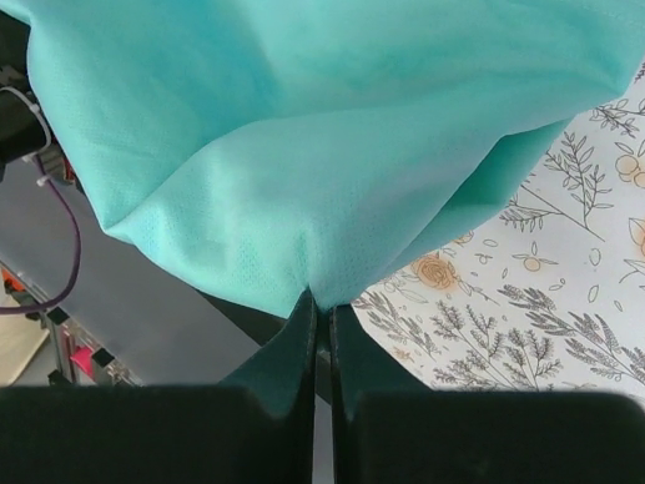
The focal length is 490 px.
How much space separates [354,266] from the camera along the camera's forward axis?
0.134 meters

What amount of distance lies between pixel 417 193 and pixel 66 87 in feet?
0.449

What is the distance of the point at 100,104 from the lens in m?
0.185

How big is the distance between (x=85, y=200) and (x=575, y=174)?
0.503m

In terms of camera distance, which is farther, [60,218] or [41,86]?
[60,218]

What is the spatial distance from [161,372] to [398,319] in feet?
1.632

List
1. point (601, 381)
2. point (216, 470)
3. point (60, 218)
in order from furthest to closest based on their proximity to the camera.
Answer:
point (60, 218) → point (601, 381) → point (216, 470)

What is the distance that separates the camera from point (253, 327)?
492mm

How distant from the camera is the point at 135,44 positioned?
20.1 centimetres

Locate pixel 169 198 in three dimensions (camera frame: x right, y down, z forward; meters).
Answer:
(-0.052, -0.015, 0.167)

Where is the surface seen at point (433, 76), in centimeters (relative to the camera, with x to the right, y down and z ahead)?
(4.9, -7.2, 21.3)

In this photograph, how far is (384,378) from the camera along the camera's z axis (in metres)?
0.082

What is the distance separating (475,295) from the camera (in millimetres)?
311

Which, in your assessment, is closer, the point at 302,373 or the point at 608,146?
the point at 302,373

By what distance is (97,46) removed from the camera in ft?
0.619

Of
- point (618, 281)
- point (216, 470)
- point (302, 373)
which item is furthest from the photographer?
point (618, 281)

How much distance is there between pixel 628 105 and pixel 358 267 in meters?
0.155

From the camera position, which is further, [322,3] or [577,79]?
[322,3]

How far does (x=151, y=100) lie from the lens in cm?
19.6

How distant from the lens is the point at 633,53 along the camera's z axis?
180mm

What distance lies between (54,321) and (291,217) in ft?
2.739

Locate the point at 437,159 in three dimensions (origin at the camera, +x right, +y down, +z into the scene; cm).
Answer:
(3.4, -2.5, 14.5)

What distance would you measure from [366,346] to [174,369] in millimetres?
661
